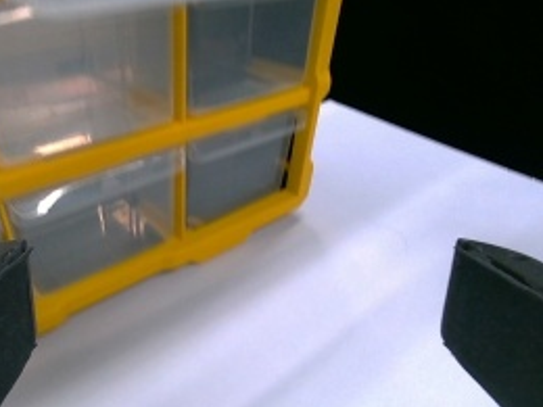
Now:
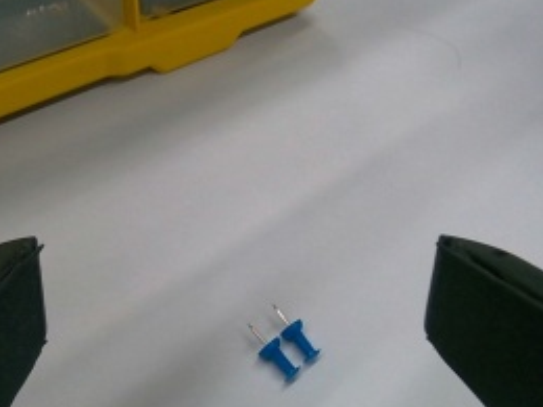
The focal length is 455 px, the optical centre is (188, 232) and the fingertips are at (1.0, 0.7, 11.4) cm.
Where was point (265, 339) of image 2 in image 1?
out of view
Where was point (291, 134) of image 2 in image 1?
[293, 308]
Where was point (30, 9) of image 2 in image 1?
[113, 231]
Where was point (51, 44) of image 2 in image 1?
[127, 254]
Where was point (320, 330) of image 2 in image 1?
out of view
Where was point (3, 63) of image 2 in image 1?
[96, 269]
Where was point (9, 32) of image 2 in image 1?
[101, 248]
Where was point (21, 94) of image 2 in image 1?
[107, 288]
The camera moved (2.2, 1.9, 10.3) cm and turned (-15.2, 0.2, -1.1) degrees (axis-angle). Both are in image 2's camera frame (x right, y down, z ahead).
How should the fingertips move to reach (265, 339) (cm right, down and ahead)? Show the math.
Match in image 1: out of view, so can't triangulate
Depth ≈ 16.0 cm
Right of the camera = (x - centre x) * depth / focal length = (265 - 188) * 16.0 / 455 = 2.7 cm
Down from the camera = (y - centre y) * depth / focal length = (339 - 232) * 16.0 / 455 = 3.8 cm
From the fingertips = (right, down, depth) - fingertips = (2.7, 3.8, 16.0) - (1.0, 0.7, 11.4) = (1.7, 3.1, 4.6) cm
Between the fingers? no
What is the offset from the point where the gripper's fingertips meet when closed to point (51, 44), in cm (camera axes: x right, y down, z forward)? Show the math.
Match in image 1: (127, 254)
Lens distortion: small
Corrected for the turn = (127, 254) rotated by (15.2, -0.2, 1.1) degrees = (125, 130)
Shift in y = 130 - 44 = 86 px
Pixels from centre = 130 - 232 = -102 px
Depth = (focal length * move down - pixels from centre * move ahead) / shift = (455 * 1.9 - (-102) * 10.3) / 86 = (864.5 - (-1050.6)) / 86 = 1915.1 / 86 = 22.3 cm
Right of the camera = (x - centre x) * depth / focal length = (51 - 188) * 22.3 / 455 = -6.7 cm
Down from the camera = (y - centre y) * depth / focal length = (44 - 232) * 22.3 / 455 = -9.2 cm
From the fingertips = (right, down, depth) - fingertips = (-6.7, -9.2, 22.3) - (1.0, 0.7, 11.4) = (-7.7, -9.9, 10.9) cm
Between the fingers? no
